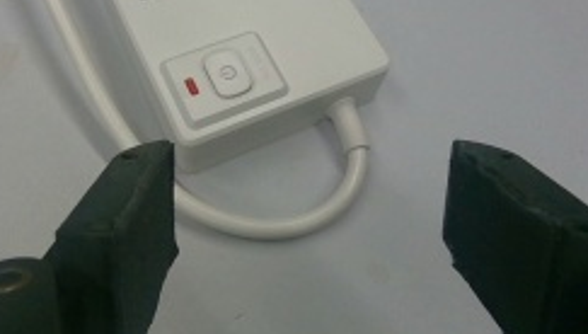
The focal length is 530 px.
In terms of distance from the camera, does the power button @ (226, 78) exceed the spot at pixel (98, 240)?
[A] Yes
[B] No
A
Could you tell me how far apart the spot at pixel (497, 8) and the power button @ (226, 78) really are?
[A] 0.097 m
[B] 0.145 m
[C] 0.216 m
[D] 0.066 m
B
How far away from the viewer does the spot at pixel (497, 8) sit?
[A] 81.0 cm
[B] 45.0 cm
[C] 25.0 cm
C
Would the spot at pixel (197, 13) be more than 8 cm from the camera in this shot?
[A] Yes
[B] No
A
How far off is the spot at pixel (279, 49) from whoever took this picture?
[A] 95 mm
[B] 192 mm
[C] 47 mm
B
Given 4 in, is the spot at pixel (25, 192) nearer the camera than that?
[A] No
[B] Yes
A
